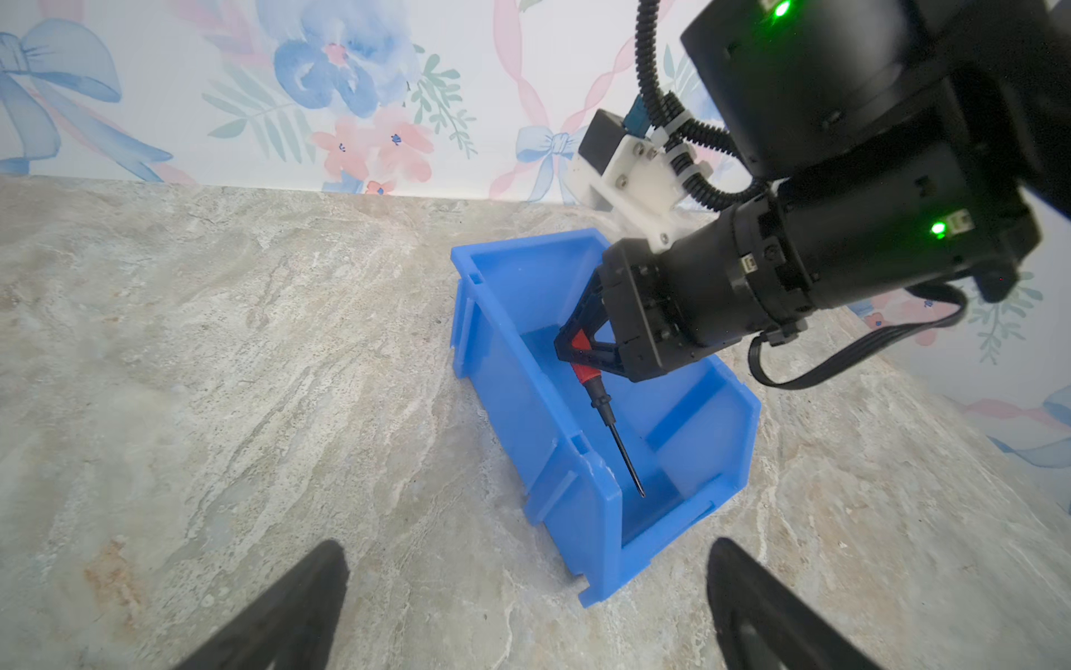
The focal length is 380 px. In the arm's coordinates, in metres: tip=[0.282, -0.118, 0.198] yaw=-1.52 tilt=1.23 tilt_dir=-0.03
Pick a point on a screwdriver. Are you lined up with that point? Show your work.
Screwdriver: at (589, 375)
Going straight down, the gripper lands at: (452, 657)
Gap right in the picture ≈ 0.071 m
Gap up in the picture ≈ 0.144 m
Picture right, in the arm's axes = (cos(yaw), sin(yaw)) = (cos(-1.52), sin(-1.52)) = (0.051, -0.999)
Picture up, in the arm's axes = (-sin(yaw), cos(yaw)) = (0.999, 0.051)
Move = gap right × picture right + gap up × picture up = 0.071 × (0.051, -0.999) + 0.144 × (0.999, 0.051) = (0.147, -0.064) m
Target = tip + move = (0.282, -0.118) + (0.147, -0.064) = (0.429, -0.182) m
Length of the move = √(0.147² + (-0.064)²) = 0.160 m
Lined up (within 0.02 m)? 0.160 ≥ 0.02, so no
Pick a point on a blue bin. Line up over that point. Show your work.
Blue bin: at (686, 415)
Going straight down, the gripper lands at: (452, 657)
Gap right in the picture ≈ 0.170 m
Gap up in the picture ≈ 0.146 m
Picture right, in the arm's axes = (cos(yaw), sin(yaw)) = (cos(-1.52), sin(-1.52)) = (0.051, -0.999)
Picture up, in the arm's axes = (-sin(yaw), cos(yaw)) = (0.999, 0.051)
Move = gap right × picture right + gap up × picture up = 0.170 × (0.051, -0.999) + 0.146 × (0.999, 0.051) = (0.155, -0.162) m
Target = tip + move = (0.282, -0.118) + (0.155, -0.162) = (0.437, -0.280) m
Length of the move = √(0.155² + (-0.162)²) = 0.224 m
Lined up before moving (within 0.02 m)? 0.224 ≥ 0.02, so no
